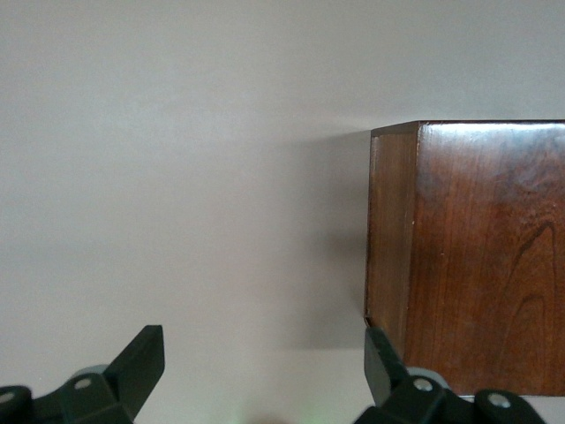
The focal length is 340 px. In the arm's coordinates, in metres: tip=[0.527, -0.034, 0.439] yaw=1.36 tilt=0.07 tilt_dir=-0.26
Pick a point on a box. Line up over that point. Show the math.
Box: pixel (477, 256)
Going straight down, the gripper lands at: (280, 211)
Gap right in the image: about 0.234 m
Gap up in the image: about -0.028 m
Image right, in the arm's axes = (cos(yaw), sin(yaw)) = (cos(1.36), sin(1.36)) = (0.209, 0.978)
Image up, in the arm's axes = (-sin(yaw), cos(yaw)) = (-0.978, 0.209)
Move = gap right * image right + gap up * image up = 0.234 * (0.209, 0.978) + (-0.028) * (-0.978, 0.209) = (0.076, 0.223) m
Target = tip + move = (0.527, -0.034) + (0.076, 0.223) = (0.603, 0.189) m
Distance to move = sqrt(0.076^2 + 0.223^2) = 0.236 m
Lined up to begin with (within 0.02 m)? 0.236 >= 0.02, so no
